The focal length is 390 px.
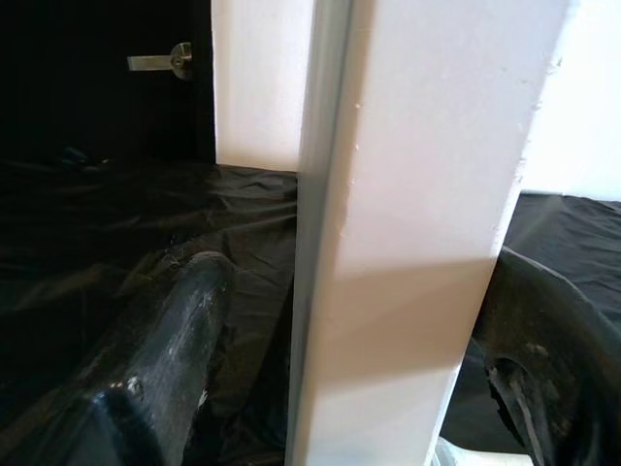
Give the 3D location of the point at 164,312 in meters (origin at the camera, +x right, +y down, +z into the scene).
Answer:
(-0.025, 0.015, 0.067)

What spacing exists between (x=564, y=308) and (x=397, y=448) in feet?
0.186

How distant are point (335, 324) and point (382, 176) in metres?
0.033

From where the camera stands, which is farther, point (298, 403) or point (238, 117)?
point (238, 117)

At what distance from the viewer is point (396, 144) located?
2.64 inches

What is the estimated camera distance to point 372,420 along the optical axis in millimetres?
93

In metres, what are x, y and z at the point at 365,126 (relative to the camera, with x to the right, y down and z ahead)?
(0.009, -0.017, 0.066)

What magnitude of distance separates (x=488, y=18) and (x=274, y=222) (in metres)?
0.360

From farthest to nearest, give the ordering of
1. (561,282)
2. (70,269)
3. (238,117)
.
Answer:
1. (238,117)
2. (70,269)
3. (561,282)

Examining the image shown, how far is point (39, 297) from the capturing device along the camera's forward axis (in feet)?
0.834

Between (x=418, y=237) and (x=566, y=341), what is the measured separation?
29 millimetres

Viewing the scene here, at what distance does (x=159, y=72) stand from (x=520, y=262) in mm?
656

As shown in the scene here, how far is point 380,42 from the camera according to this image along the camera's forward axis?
0.201 ft

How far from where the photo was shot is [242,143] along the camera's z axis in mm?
598

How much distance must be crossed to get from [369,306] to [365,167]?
29 mm

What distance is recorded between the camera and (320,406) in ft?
0.299

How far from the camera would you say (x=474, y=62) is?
0.205 feet

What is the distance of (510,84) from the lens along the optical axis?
64mm

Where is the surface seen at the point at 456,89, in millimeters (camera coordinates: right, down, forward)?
(24, -22, 64)

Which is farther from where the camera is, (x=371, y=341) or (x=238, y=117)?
(x=238, y=117)

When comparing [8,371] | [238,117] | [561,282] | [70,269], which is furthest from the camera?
[238,117]

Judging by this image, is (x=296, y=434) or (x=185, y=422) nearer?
(x=185, y=422)

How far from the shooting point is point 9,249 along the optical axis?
1.013ft
